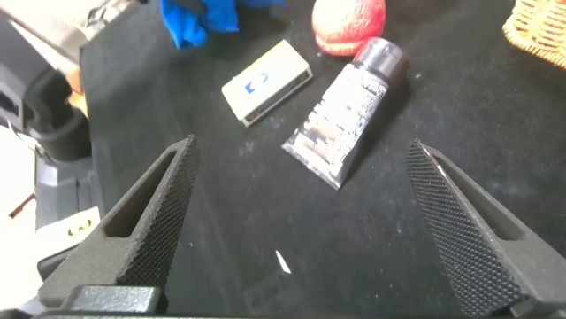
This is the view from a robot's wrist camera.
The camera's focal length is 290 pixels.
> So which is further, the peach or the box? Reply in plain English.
The box is further away.
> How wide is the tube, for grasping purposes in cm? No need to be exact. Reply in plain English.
It measures about 5 cm.
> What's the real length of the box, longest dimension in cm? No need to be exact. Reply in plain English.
About 10 cm, I think.
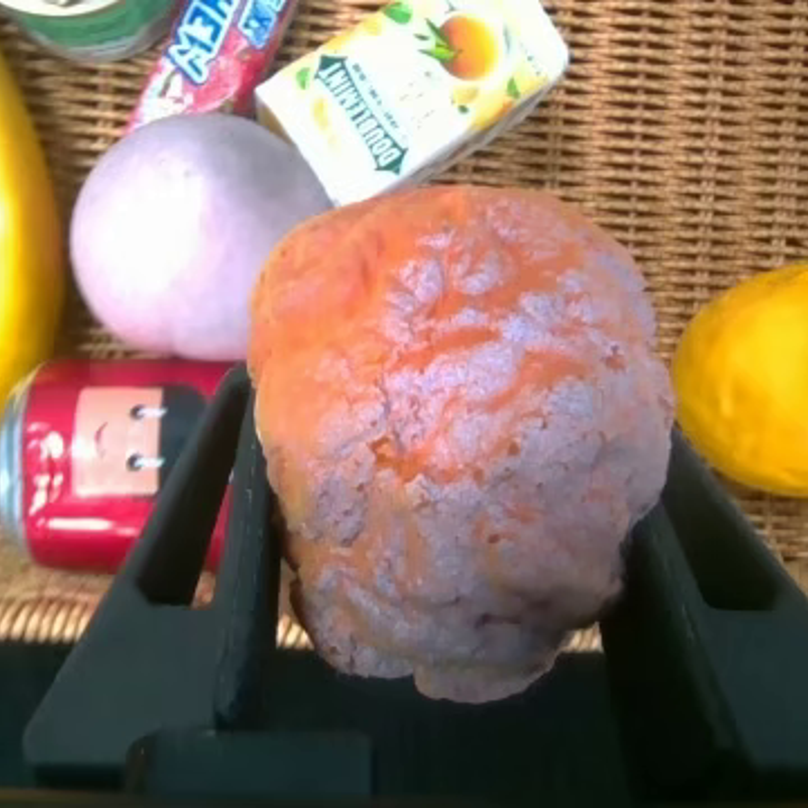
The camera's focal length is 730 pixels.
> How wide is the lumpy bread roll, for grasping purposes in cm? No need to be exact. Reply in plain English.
It measures about 5 cm.
